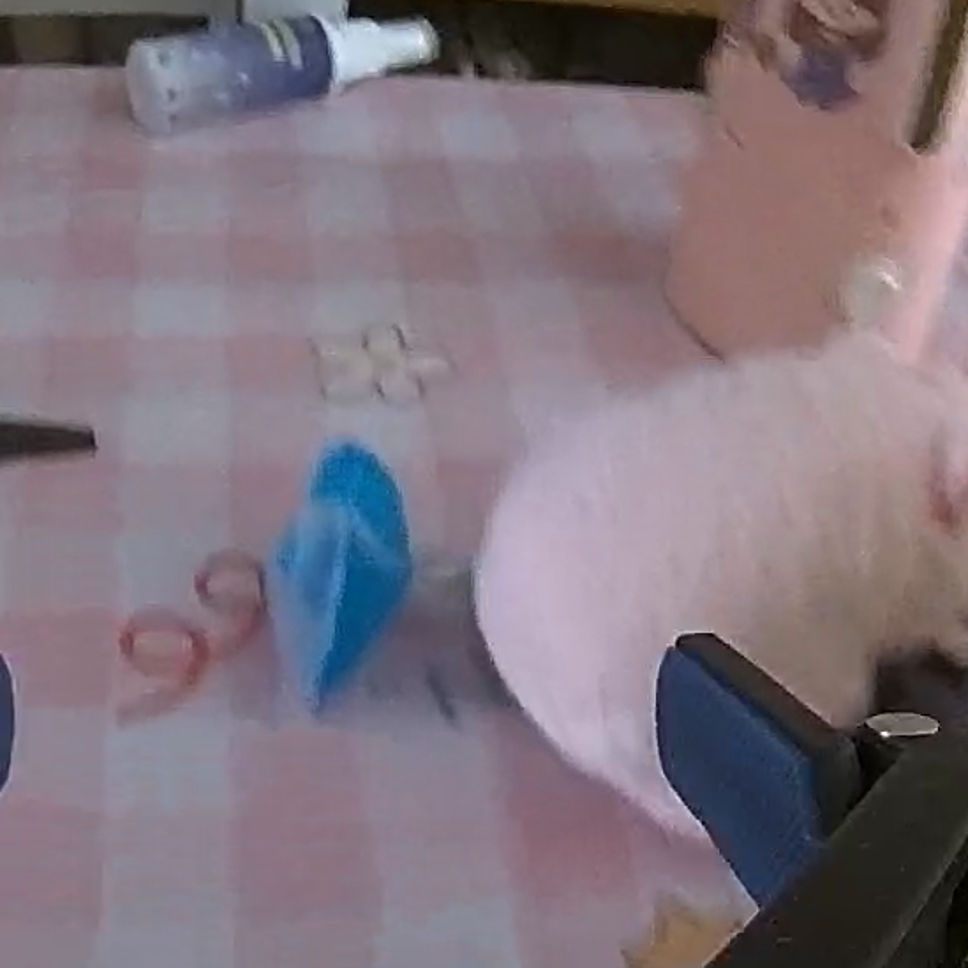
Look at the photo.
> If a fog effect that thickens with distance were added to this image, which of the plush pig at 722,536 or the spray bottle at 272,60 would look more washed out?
the spray bottle
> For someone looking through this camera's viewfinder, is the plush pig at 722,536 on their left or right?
right
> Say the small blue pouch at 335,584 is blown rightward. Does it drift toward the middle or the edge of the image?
the middle
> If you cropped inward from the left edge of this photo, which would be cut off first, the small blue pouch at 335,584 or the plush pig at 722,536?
the small blue pouch
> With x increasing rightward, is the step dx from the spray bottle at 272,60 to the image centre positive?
yes
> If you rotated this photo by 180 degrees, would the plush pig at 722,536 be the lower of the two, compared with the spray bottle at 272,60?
no
